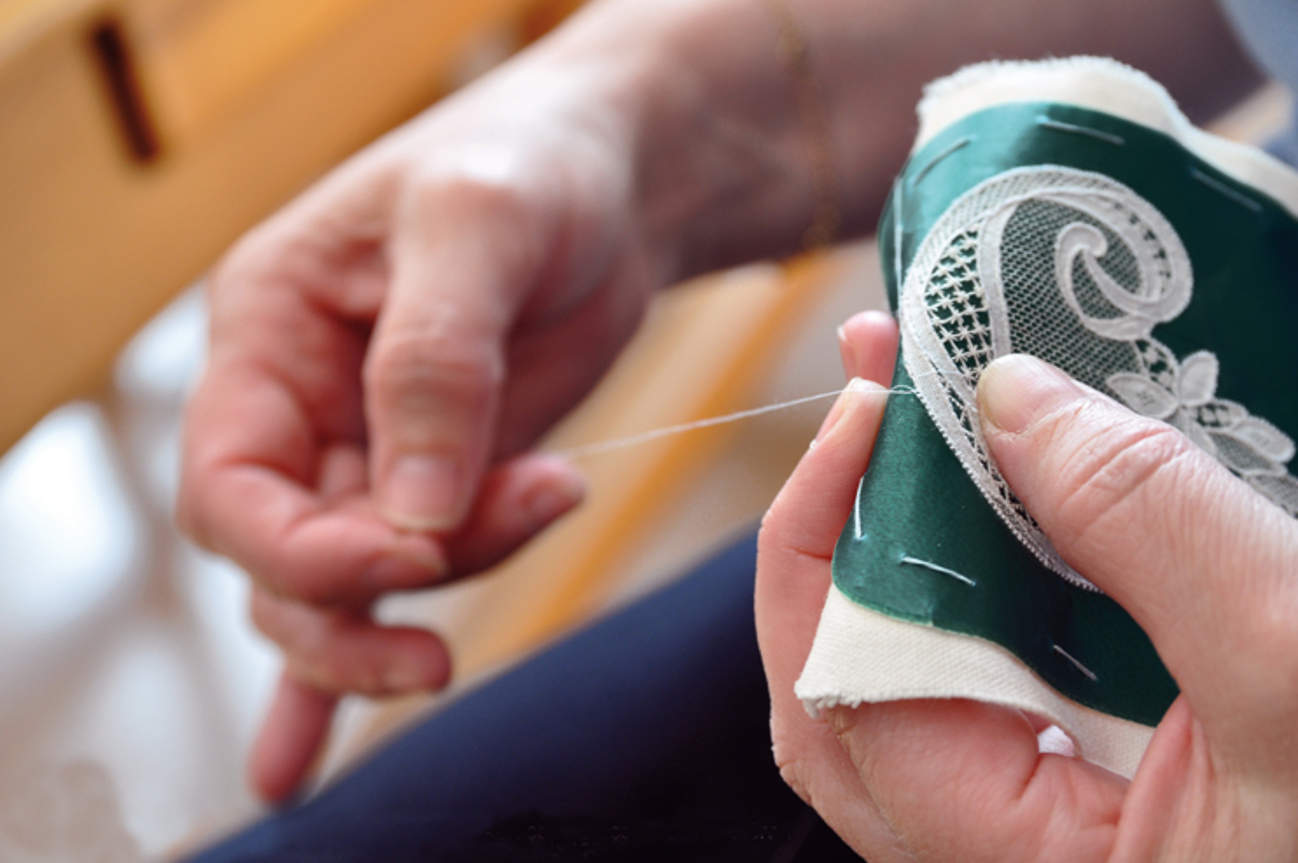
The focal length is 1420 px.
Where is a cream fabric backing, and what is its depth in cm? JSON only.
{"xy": [949, 673], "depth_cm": 21.2}
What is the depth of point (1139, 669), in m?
0.232
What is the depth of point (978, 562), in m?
0.221
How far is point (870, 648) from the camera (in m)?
0.212
